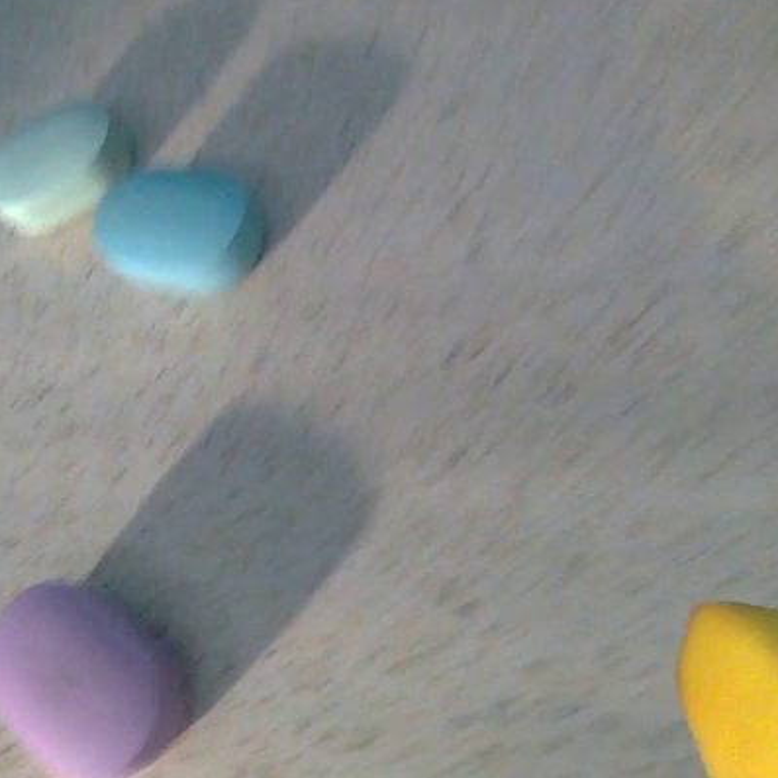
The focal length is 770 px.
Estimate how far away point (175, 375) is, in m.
0.262
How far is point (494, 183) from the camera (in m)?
0.252
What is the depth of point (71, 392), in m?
0.273
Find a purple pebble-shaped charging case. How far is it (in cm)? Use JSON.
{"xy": [87, 688], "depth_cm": 20.0}
